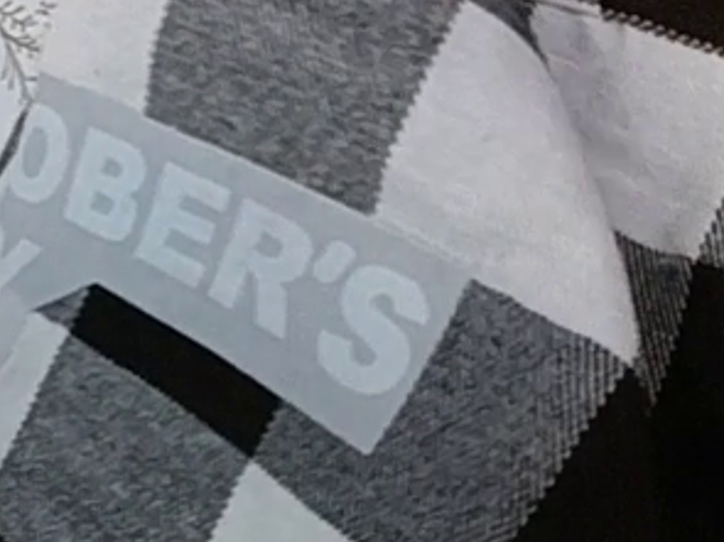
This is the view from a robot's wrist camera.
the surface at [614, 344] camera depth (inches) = 3.7
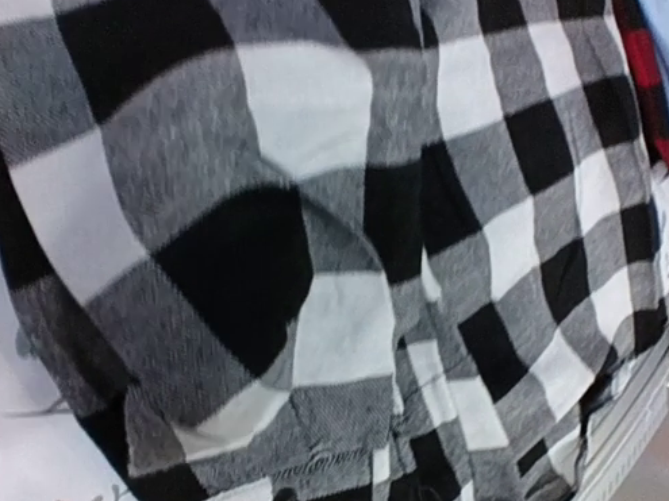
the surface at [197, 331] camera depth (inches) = 4.4
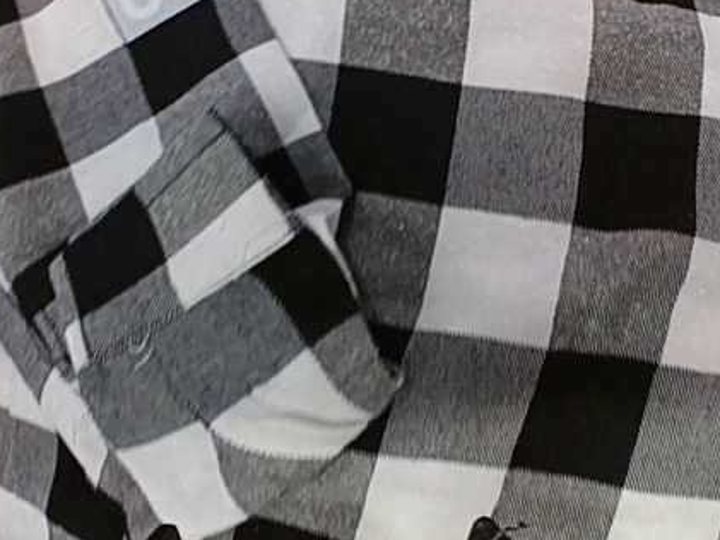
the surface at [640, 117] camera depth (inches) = 6.6
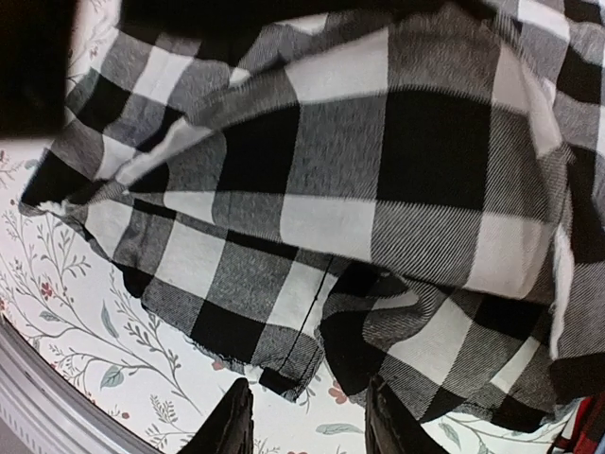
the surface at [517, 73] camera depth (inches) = 3.3
